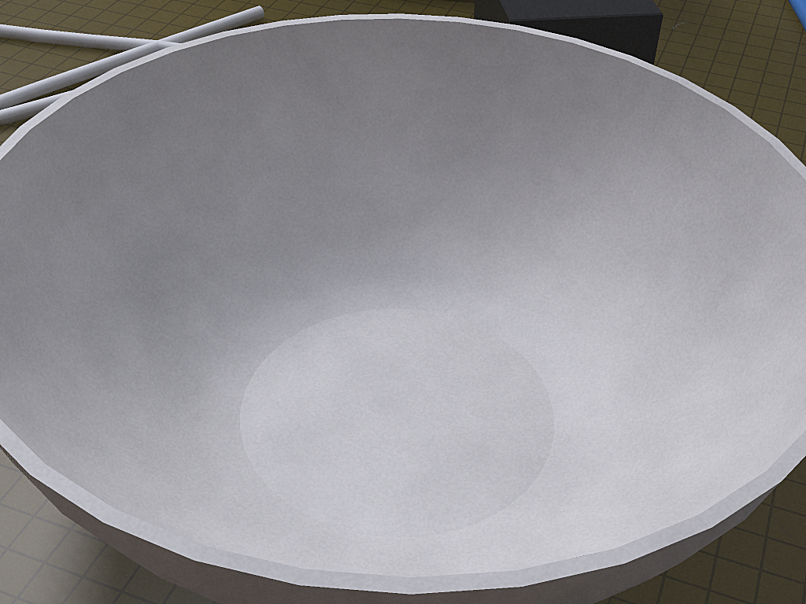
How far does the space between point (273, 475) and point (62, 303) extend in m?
0.06

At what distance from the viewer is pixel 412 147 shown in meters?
0.32

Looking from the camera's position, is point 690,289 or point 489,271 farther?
point 489,271

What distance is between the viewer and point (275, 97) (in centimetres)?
31.0

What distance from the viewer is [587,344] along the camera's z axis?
0.957 ft

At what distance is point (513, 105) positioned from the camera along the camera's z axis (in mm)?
313

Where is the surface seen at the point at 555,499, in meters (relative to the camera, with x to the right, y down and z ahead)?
(0.035, 0.046, 0.255)

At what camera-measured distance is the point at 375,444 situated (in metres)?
0.27

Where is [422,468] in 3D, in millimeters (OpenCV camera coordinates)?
(5, 40, 263)

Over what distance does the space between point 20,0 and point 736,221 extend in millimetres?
320

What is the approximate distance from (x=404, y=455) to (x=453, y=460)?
1.2 cm

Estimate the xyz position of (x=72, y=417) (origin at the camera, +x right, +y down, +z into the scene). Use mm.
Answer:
(-72, 25, 241)

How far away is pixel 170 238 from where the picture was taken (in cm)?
29.4

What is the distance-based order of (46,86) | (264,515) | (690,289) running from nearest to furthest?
1. (264,515)
2. (690,289)
3. (46,86)

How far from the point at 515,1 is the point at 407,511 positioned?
0.588 feet

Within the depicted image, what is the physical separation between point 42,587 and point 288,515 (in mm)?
55

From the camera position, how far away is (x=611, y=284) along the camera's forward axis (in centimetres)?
29.6

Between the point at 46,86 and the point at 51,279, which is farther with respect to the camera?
the point at 46,86

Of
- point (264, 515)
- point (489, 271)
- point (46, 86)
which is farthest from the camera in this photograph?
point (46, 86)

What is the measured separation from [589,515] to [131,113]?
15.3cm

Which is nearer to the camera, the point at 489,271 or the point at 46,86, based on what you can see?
the point at 489,271

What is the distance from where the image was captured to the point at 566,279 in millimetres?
303

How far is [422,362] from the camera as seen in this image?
29.1cm
